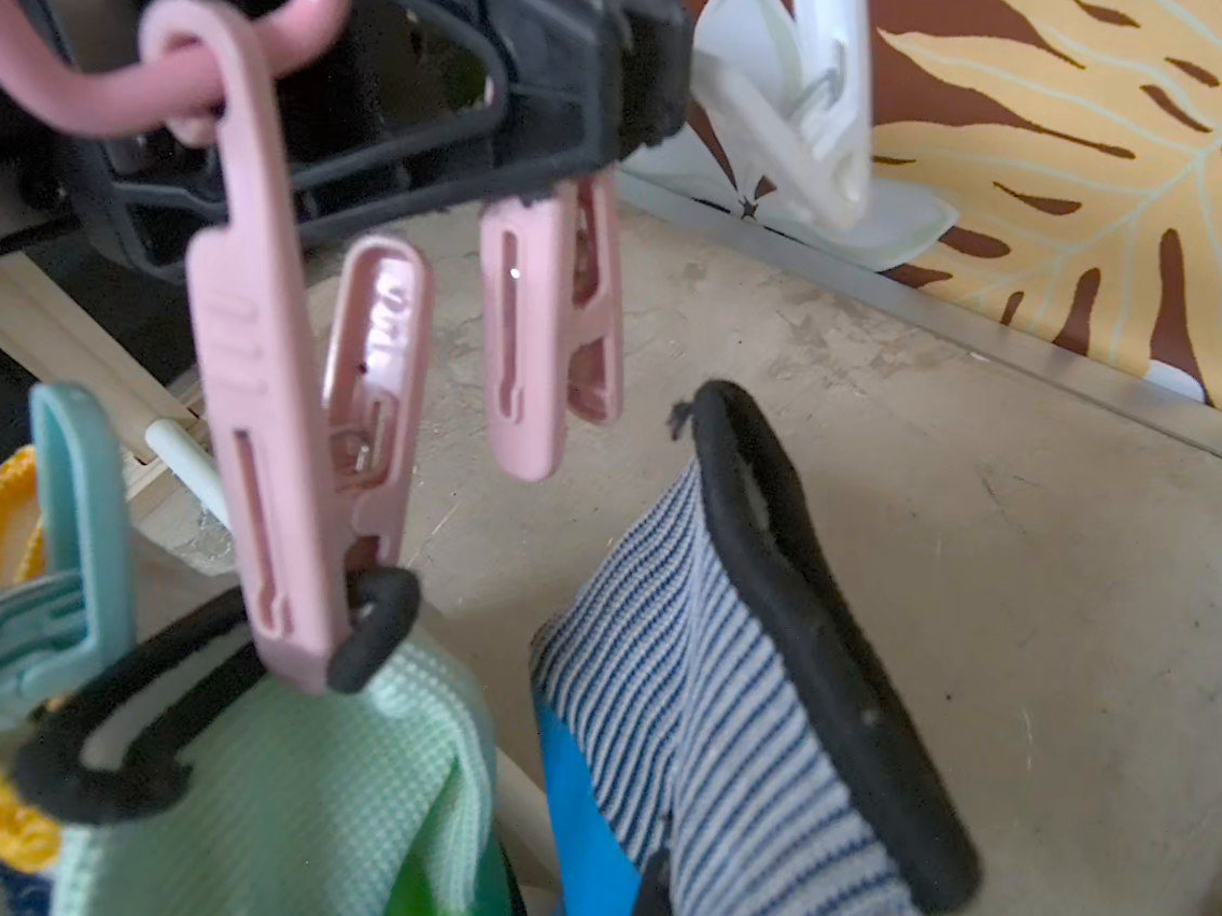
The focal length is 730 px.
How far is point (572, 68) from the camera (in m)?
0.082
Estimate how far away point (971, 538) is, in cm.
27.2
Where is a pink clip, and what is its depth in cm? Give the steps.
Pixel: (313, 449)
Edges: (197, 352), (429, 311)
Size in pixels = √((429 − 197)² + (352 − 311)²) = 236 px
Real size ≈ 2.7 cm
Distance = focal length × real size ÷ size in pixels = 730 × 2.7 ÷ 236 = 8.4 cm
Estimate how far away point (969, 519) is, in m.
0.276
